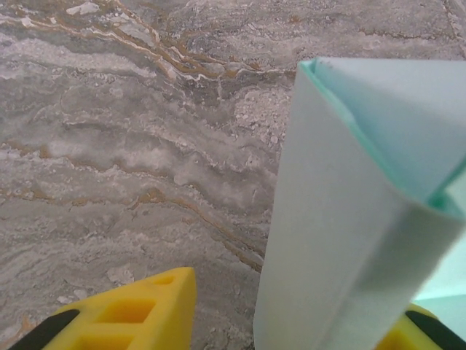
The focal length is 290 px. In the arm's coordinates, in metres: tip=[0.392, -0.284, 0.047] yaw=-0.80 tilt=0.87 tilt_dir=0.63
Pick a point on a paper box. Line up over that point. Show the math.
Paper box: at (342, 219)
Going straight down, the gripper lands at: (229, 286)
Gap right in the picture ≈ 0.009 m
Gap up in the picture ≈ 0.008 m
Picture right, in the arm's axes = (cos(yaw), sin(yaw)) = (cos(-0.80), sin(-0.80)) = (0.697, -0.717)
Picture up, in the arm's axes = (-sin(yaw), cos(yaw)) = (0.717, 0.697)
Move = gap right × picture right + gap up × picture up = 0.009 × (0.697, -0.717) + 0.008 × (0.717, 0.697) = (0.012, -0.001) m
New position = tip + move = (0.392, -0.284) + (0.012, -0.001) = (0.404, -0.285) m
Length of the move = √(0.012² + (-0.001)²) = 0.012 m
Lined up already (within 0.02 m)? 0.012 < 0.02, so yes
